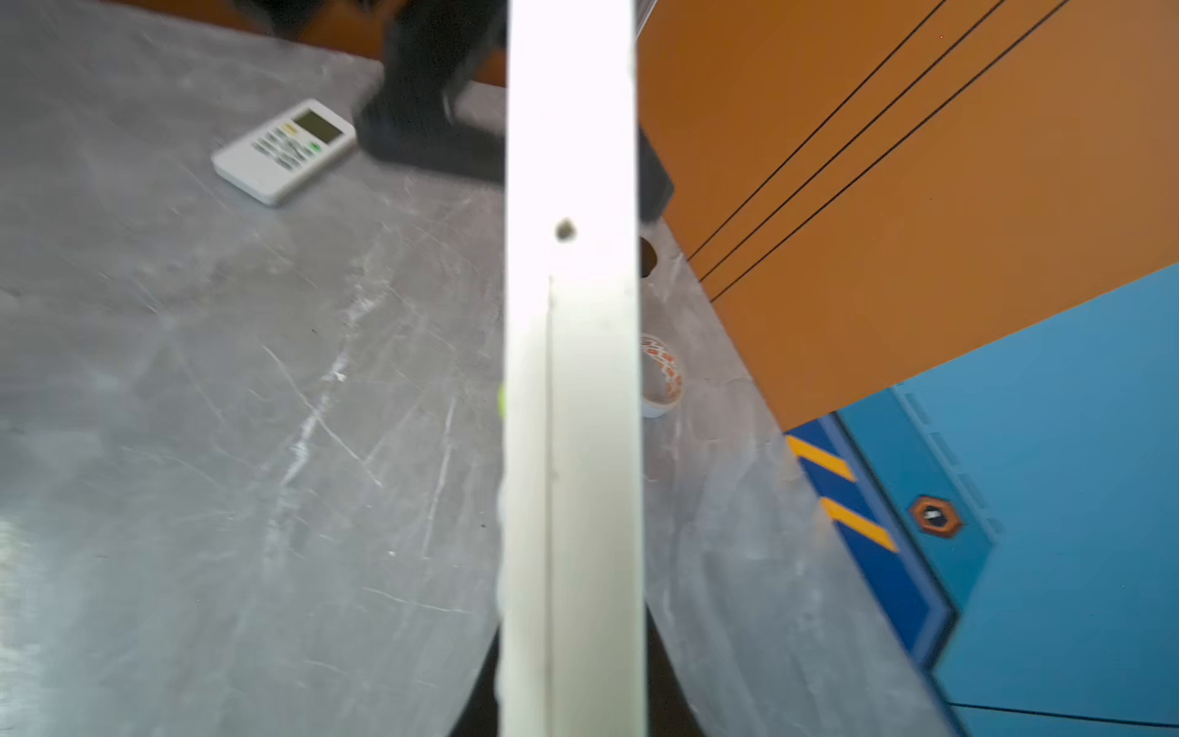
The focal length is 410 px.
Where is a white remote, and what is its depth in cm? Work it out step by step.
Pixel: (280, 155)
Edges: (265, 123), (307, 179)
Apparent size = √((307 − 265)² + (179 − 123)²) = 70 px
True size ≈ 6.3 cm
Distance from the camera = focal length × true size / apparent size = 410 × 6.3 / 70 = 36.9 cm
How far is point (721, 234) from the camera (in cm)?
60.3
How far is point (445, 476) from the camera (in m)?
0.34
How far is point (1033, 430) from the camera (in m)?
0.39
